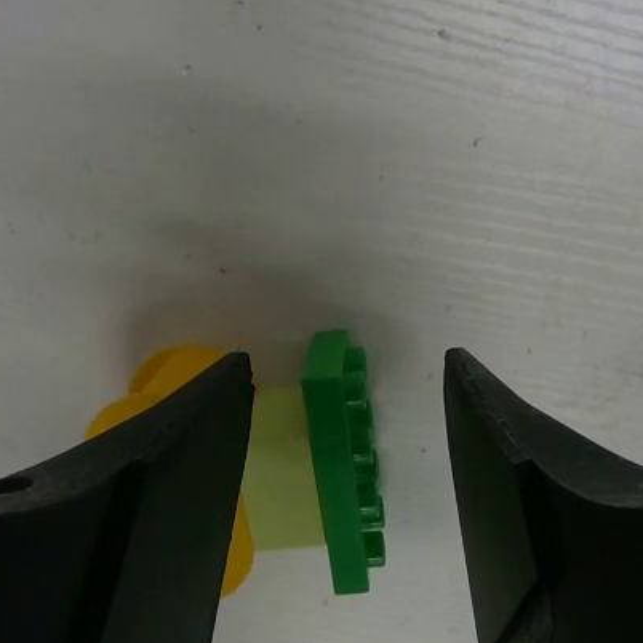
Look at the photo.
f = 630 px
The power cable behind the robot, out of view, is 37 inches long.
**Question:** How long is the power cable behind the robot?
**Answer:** The power cable is 37 inches long.

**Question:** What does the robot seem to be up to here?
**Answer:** Gripping or releasing toy bricks

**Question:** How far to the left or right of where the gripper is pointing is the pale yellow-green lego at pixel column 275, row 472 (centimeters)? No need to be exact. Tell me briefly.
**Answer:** Probably 2 centimeters to the left.

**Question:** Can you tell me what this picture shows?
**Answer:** Two dark gripper fingers reach over a pale, speckled surface, with toy building bricks in green, pale yellow-green and orange-yellow between and beneath them.

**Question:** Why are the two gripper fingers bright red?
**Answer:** The gripper fingers aren't red; they are black.

